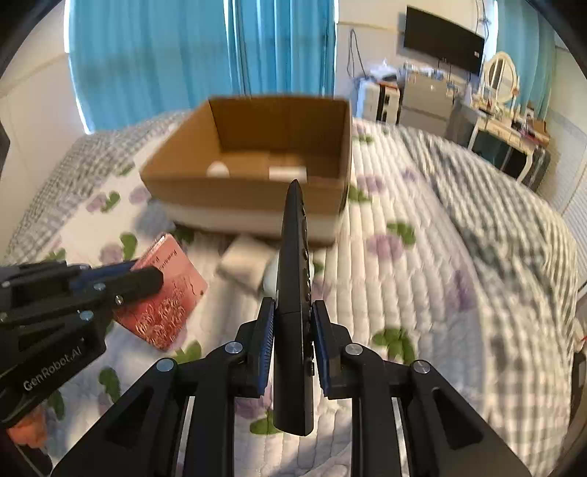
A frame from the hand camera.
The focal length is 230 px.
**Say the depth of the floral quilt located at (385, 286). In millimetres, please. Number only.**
214

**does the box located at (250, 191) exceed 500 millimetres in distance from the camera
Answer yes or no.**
No

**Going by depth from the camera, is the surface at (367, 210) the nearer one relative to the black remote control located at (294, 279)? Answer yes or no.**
No

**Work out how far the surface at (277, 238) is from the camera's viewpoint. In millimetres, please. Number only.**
262

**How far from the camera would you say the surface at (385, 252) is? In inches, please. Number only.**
9.5

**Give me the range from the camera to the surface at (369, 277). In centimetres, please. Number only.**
22.6

